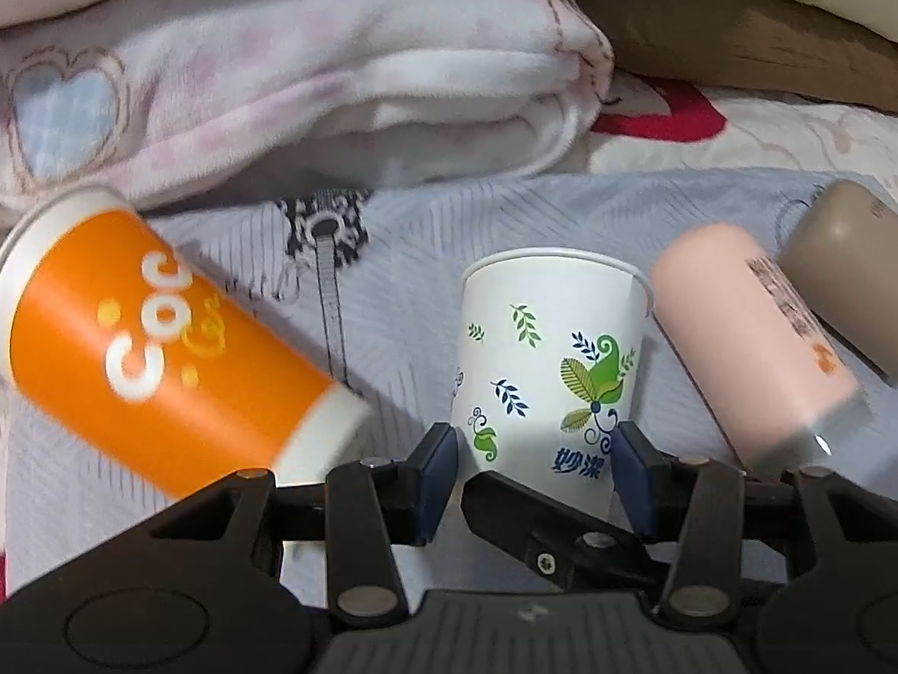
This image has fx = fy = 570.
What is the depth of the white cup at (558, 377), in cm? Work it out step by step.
Real span ≈ 5.3 cm
Edge pixels: (459, 358), (633, 392)
Span in the image = √((633 − 459)² + (392 − 358)²) = 177 px
Distance = focal length × real span / span in the image = 570 × 5.3 / 177 = 17.1 cm
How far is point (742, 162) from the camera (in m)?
0.396
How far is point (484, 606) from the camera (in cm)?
6.1
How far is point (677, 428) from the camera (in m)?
0.246
